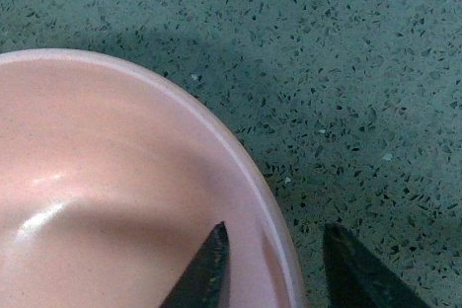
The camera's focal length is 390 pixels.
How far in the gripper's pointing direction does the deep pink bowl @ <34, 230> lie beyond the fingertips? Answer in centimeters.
3.1 centimeters.
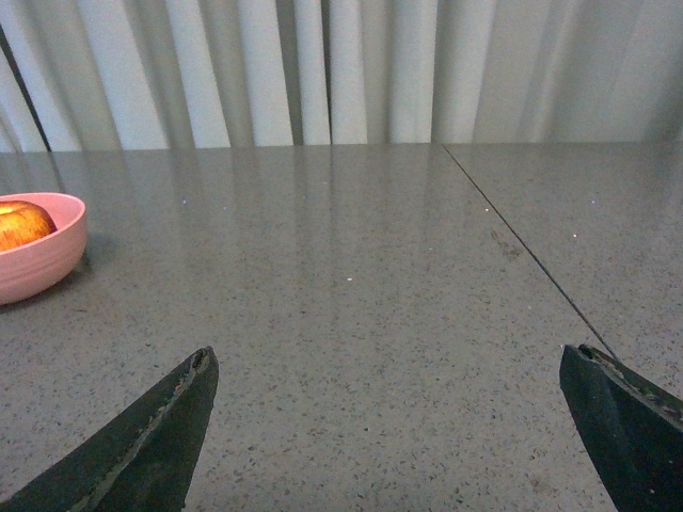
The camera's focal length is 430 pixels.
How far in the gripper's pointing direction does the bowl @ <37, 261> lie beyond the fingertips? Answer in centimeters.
18.8 centimeters.
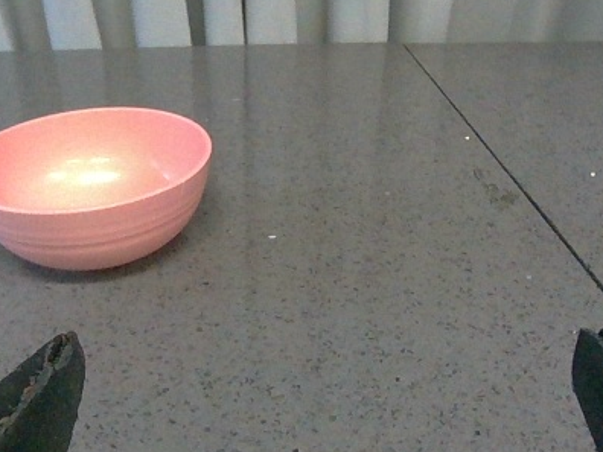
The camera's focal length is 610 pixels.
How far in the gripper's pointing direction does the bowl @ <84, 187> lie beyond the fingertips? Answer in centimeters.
27.0 centimeters.
